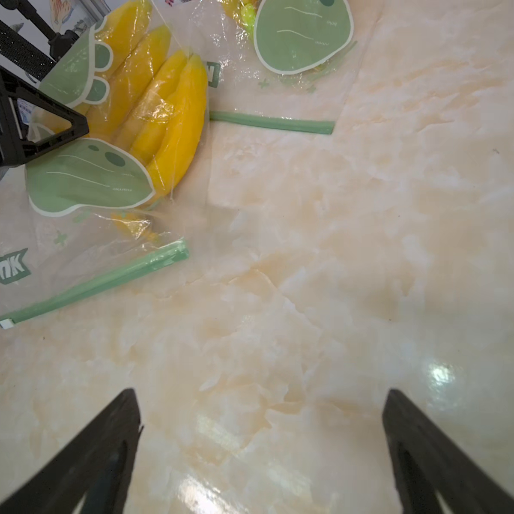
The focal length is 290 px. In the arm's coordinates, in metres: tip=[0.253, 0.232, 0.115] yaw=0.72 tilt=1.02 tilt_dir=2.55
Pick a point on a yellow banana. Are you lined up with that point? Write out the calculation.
Yellow banana: pixel (127, 84)
Where the gripper would land if lowered straight down: (330, 415)
Gap right in the picture ≈ -0.155 m
Gap up in the picture ≈ 0.268 m
Picture right, in the arm's axes = (cos(yaw), sin(yaw)) = (cos(0.72), sin(0.72)) = (0.752, 0.659)
Picture up, in the arm's axes = (-sin(yaw), cos(yaw)) = (-0.659, 0.752)
Move = gap right × picture right + gap up × picture up = -0.155 × (0.752, 0.659) + 0.268 × (-0.659, 0.752) = (-0.293, 0.099) m
Goal = tip + move = (0.253, 0.232) + (-0.293, 0.099) = (-0.040, 0.331) m
Length of the move = √((-0.293)² + 0.099²) = 0.309 m
Lined up (within 0.02 m)? 0.309 ≥ 0.02, so no
